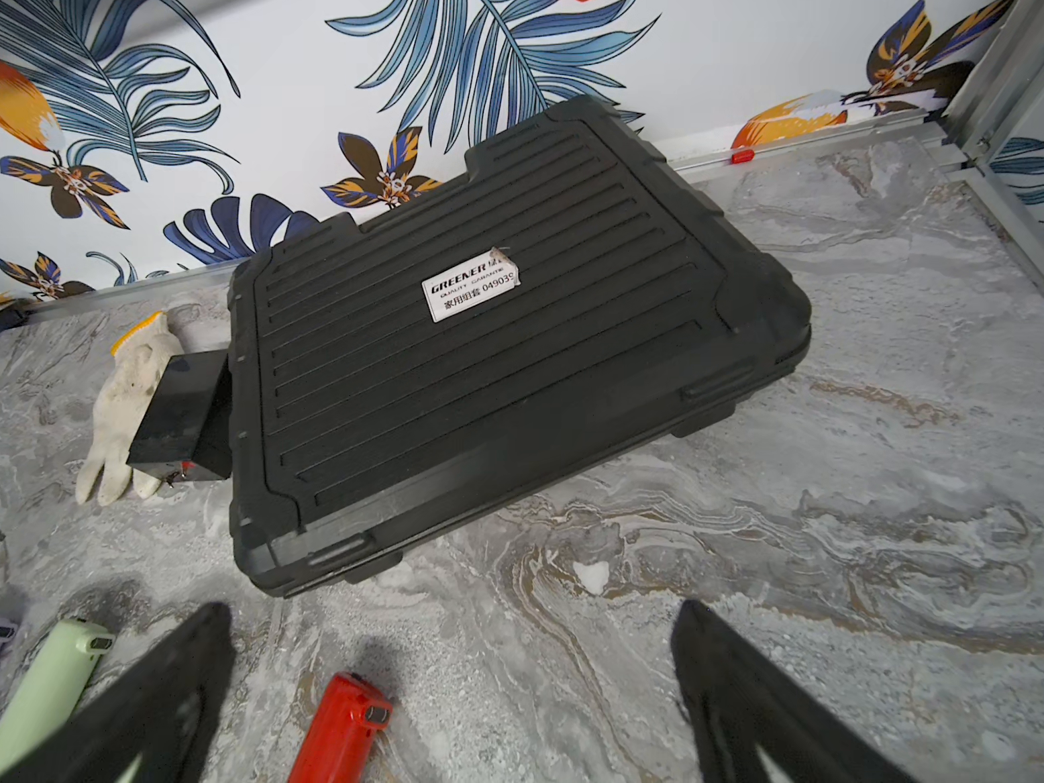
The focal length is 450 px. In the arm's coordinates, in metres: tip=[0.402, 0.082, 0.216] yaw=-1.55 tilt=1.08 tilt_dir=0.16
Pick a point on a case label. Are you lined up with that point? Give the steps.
Case label: pixel (482, 278)
Spot straight below the gripper: (547, 677)
Offset right in the image ≈ -0.015 m
Offset up in the image ≈ 0.217 m
Image right, in the arm's axes = (cos(yaw), sin(yaw)) = (cos(-1.55), sin(-1.55)) = (0.021, -1.000)
Image up, in the arm's axes = (-sin(yaw), cos(yaw)) = (1.000, 0.021)
Move = offset right * image right + offset up * image up = -0.015 * (0.021, -1.000) + 0.217 * (1.000, 0.021) = (0.217, 0.020) m
New position = tip + move = (0.402, 0.082) + (0.217, 0.020) = (0.619, 0.102) m
Distance to move = sqrt(0.217^2 + 0.020^2) = 0.218 m
Lined up (within 0.02 m)? 0.218 >= 0.02, so no
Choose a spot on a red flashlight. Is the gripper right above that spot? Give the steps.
Red flashlight: pixel (356, 711)
Spot straight below the gripper: (547, 677)
Offset right in the image ≈ -0.102 m
Offset up in the image ≈ -0.016 m
Image right, in the arm's axes = (cos(yaw), sin(yaw)) = (cos(-1.55), sin(-1.55)) = (0.021, -1.000)
Image up, in the arm's axes = (-sin(yaw), cos(yaw)) = (1.000, 0.021)
Move = offset right * image right + offset up * image up = -0.102 * (0.021, -1.000) + (-0.016) * (1.000, 0.021) = (-0.018, 0.102) m
New position = tip + move = (0.402, 0.082) + (-0.018, 0.102) = (0.384, 0.184) m
Distance to move = sqrt((-0.018)^2 + 0.102^2) = 0.104 m
Lined up (within 0.02 m)? 0.104 >= 0.02, so no
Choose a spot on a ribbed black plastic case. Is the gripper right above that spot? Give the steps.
Ribbed black plastic case: pixel (401, 421)
Spot straight below the gripper: (547, 677)
Offset right in the image ≈ -0.069 m
Offset up in the image ≈ 0.121 m
Image right, in the arm's axes = (cos(yaw), sin(yaw)) = (cos(-1.55), sin(-1.55)) = (0.021, -1.000)
Image up, in the arm's axes = (-sin(yaw), cos(yaw)) = (1.000, 0.021)
Move = offset right * image right + offset up * image up = -0.069 * (0.021, -1.000) + 0.121 * (1.000, 0.021) = (0.120, 0.072) m
New position = tip + move = (0.402, 0.082) + (0.120, 0.072) = (0.522, 0.154) m
Distance to move = sqrt(0.120^2 + 0.072^2) = 0.140 m
Lined up (within 0.02 m)? 0.140 >= 0.02, so no
